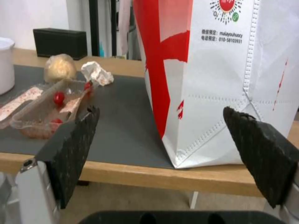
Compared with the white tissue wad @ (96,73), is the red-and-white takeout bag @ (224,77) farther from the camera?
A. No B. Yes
A
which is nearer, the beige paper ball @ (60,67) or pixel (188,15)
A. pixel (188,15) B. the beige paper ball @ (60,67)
A
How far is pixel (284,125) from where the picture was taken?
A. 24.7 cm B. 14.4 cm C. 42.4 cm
A
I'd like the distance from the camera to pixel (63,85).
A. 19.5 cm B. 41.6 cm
B
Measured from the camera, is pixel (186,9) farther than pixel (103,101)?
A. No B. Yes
A
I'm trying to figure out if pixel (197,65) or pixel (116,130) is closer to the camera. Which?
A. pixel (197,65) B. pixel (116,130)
A
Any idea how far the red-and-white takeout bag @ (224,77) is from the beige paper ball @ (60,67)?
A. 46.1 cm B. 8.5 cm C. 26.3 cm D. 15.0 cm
A
